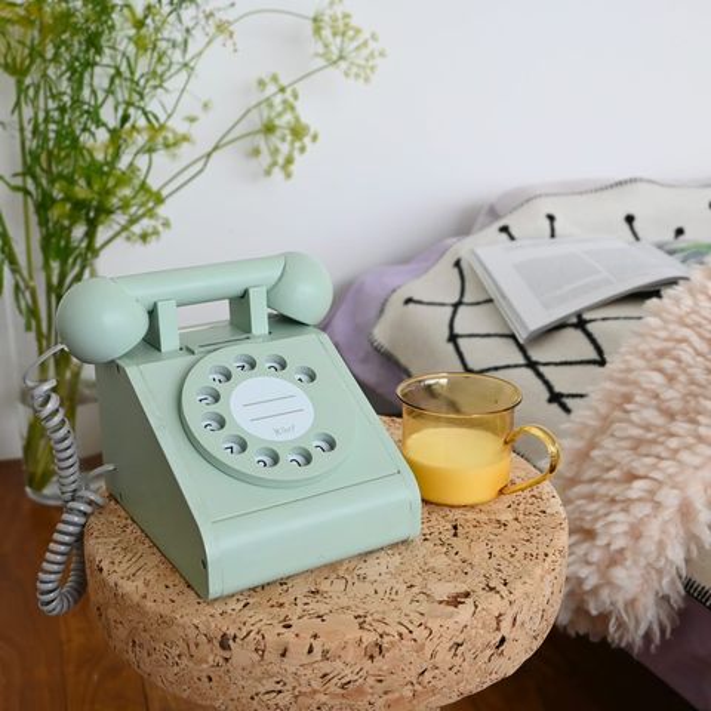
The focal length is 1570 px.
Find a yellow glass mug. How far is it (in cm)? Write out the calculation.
Location: (465, 437)
Edges: (399, 387), (531, 486)
Apparent span = sqrt((531 - 399)**2 + (486 - 387)**2) = 165 px
True span ~ 10.7 cm
Depth = focal length * true span / apparent span = 1570 * 10.7 / 165 = 101.8 cm
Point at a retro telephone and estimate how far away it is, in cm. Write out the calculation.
Location: (230, 425)
Edges: (82, 283), (357, 553)
Apparent span = sqrt((357 - 82)**2 + (553 - 283)**2) = 385 px
True span ~ 23.6 cm
Depth = focal length * true span / apparent span = 1570 * 23.6 / 385 = 96.2 cm
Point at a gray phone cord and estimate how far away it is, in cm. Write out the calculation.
Location: (70, 498)
Edges: (52, 347), (67, 611)
Apparent span = sqrt((67 - 52)**2 + (611 - 347)**2) = 264 px
True span ~ 16.8 cm
Depth = focal length * true span / apparent span = 1570 * 16.8 / 264 = 99.9 cm
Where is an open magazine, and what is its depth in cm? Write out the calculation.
Location: (568, 276)
Edges: (485, 285), (707, 246)
Apparent span = sqrt((707 - 485)**2 + (285 - 246)**2) = 225 px
True span ~ 22.4 cm
Depth = focal length * true span / apparent span = 1570 * 22.4 / 225 = 156.3 cm
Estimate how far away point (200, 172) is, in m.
1.693
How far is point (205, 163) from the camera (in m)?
1.694
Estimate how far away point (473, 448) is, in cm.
101.2
